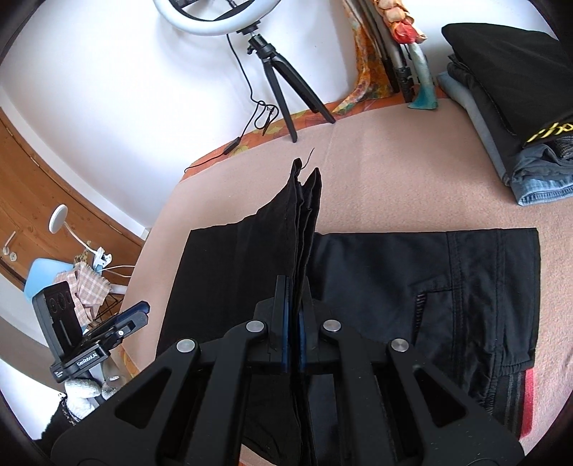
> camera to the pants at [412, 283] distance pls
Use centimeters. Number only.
15.2
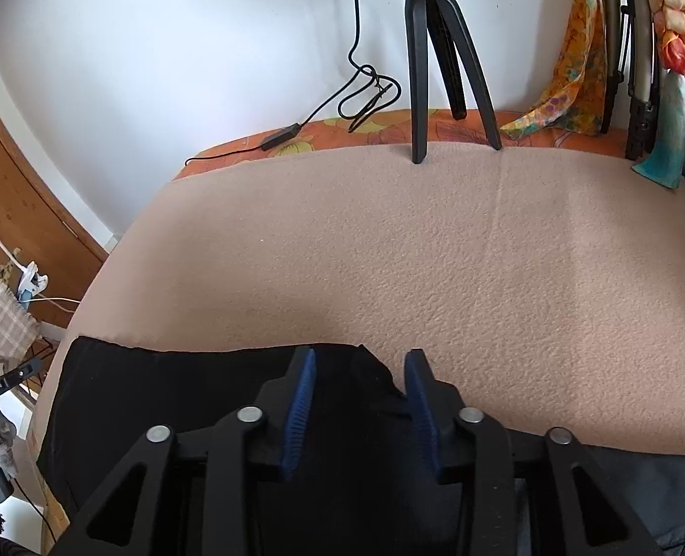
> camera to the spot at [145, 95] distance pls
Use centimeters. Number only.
45.1
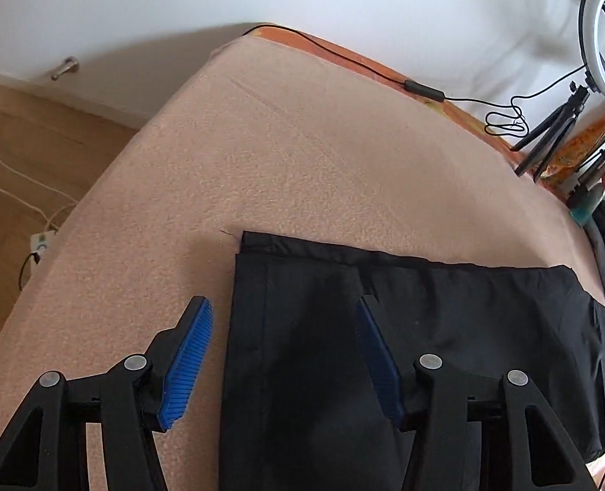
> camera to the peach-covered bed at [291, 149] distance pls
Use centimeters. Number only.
25.2
